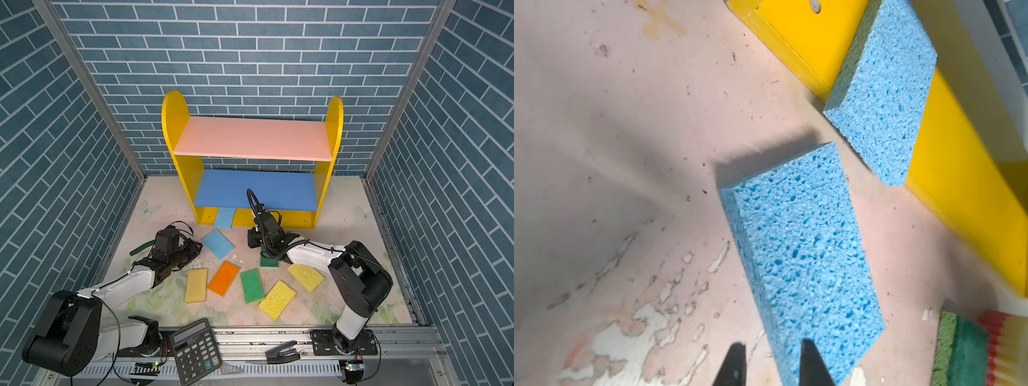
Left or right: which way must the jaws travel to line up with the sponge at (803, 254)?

right

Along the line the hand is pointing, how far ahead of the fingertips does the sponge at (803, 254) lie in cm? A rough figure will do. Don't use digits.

five centimetres

